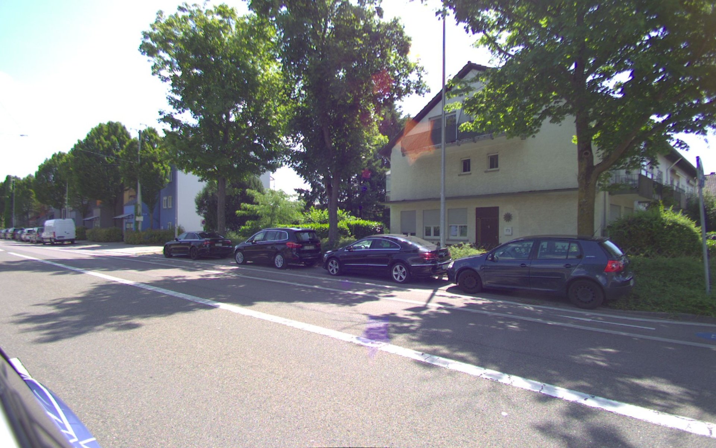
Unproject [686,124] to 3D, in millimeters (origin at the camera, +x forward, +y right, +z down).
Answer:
(9565, 8581, -2466)

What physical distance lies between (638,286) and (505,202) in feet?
35.9

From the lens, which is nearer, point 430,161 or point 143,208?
point 430,161

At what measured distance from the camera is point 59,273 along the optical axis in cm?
1220

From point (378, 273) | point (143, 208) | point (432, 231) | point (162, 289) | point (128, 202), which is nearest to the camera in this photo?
point (162, 289)

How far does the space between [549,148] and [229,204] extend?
22079 mm

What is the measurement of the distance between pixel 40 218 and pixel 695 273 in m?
94.8

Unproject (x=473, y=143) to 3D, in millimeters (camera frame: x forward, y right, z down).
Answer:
(19050, 6221, -3946)

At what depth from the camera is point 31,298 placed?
7.78 meters

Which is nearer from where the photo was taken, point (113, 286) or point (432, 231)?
point (113, 286)

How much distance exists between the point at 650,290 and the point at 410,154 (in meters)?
15.0

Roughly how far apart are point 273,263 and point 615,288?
11183mm

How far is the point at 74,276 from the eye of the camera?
11393 millimetres

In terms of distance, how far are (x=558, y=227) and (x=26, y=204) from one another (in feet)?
280

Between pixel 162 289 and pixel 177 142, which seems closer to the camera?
pixel 162 289

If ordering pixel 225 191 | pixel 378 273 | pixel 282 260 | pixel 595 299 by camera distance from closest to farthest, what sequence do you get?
pixel 595 299 → pixel 378 273 → pixel 282 260 → pixel 225 191

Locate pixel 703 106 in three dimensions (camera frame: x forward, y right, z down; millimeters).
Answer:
(8421, 7937, -2541)

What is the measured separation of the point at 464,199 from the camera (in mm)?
19663

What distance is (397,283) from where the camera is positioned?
11095mm

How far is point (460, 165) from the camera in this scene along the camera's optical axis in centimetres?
2084

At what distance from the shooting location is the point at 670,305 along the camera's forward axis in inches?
286

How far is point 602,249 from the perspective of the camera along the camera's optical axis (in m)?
7.75

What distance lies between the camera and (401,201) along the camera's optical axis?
22372 mm
